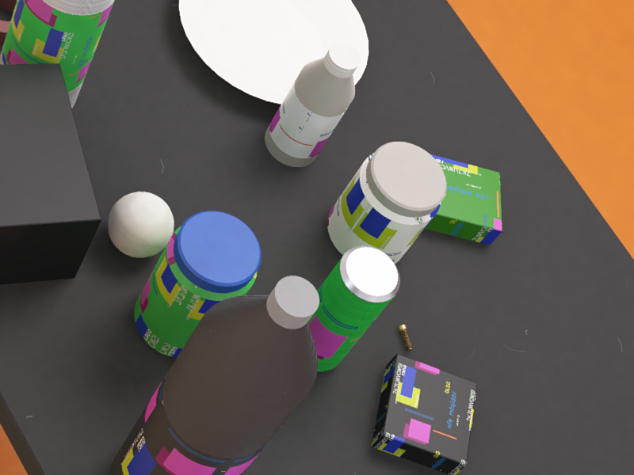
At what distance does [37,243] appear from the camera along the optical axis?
116.3 centimetres

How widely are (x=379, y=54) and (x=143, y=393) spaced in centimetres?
48.7

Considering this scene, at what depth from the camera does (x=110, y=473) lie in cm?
114.9

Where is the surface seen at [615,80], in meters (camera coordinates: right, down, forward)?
(0.589, -0.311, 2.880)

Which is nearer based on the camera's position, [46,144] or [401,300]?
[46,144]

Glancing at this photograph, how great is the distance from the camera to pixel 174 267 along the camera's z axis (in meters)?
1.15

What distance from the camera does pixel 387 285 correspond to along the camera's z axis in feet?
3.87

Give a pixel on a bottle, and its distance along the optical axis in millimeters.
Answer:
[313,107], 1314 millimeters

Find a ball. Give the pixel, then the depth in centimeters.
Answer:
[140,224], 122.5 centimeters

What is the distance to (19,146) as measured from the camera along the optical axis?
1168mm

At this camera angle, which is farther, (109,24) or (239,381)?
(109,24)

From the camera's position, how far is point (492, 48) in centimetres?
280.0

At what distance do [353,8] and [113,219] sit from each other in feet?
1.31

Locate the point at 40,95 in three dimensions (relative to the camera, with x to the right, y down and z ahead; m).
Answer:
(-0.228, -0.117, 1.202)

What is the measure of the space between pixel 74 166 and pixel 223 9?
0.34 meters

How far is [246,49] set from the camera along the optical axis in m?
1.44

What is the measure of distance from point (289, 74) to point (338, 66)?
16.4cm

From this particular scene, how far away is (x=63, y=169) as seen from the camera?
1172 mm

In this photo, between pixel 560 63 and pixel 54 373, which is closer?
pixel 54 373
